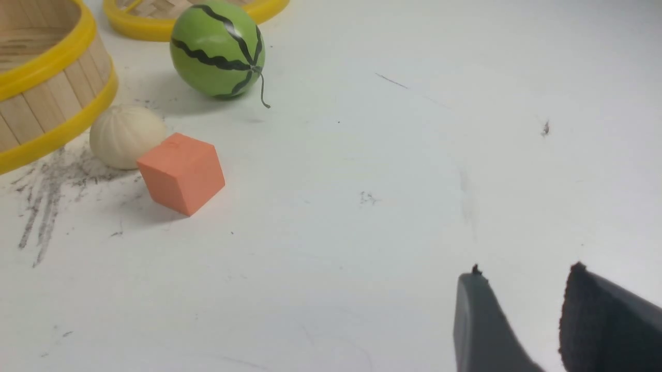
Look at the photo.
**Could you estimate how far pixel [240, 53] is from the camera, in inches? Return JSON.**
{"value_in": 14.5}

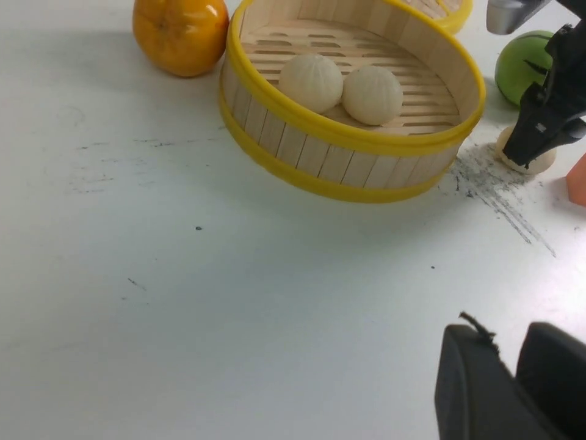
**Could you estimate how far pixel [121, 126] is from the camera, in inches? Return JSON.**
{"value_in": 17.0}

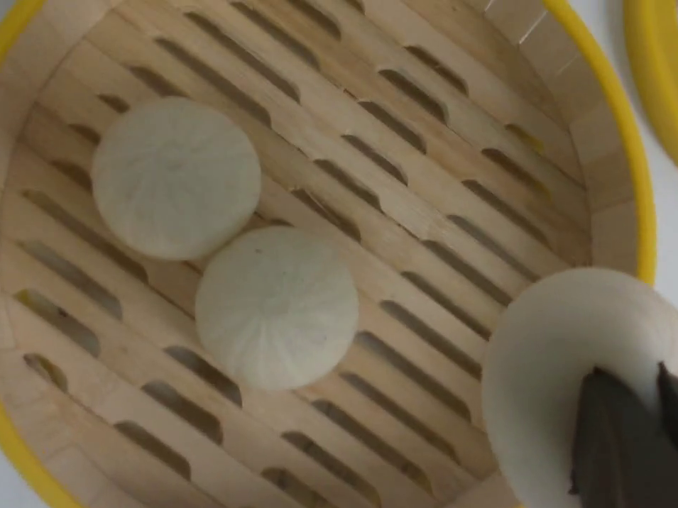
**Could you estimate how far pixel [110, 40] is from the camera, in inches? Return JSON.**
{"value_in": 9.0}

